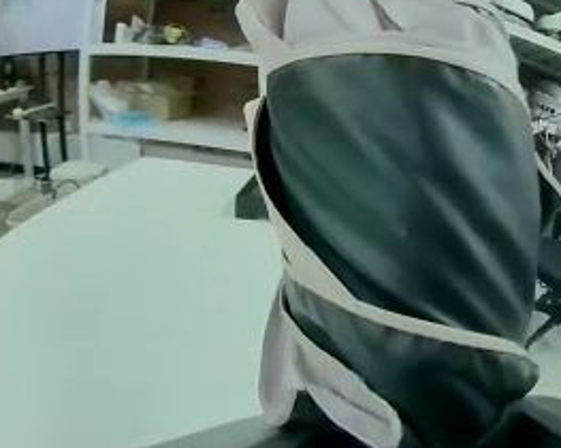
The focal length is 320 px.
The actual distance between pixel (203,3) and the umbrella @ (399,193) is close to 2.5 metres.
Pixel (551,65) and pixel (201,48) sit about 2.0 metres from each other.
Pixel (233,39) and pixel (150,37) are 0.6 metres apart.
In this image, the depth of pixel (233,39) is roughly 2.1 metres.
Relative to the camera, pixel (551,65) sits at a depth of 1.4 metres.
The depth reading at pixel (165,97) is 1.9 metres.
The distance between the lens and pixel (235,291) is 0.3 metres.
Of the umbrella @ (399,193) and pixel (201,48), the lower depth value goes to the umbrella @ (399,193).
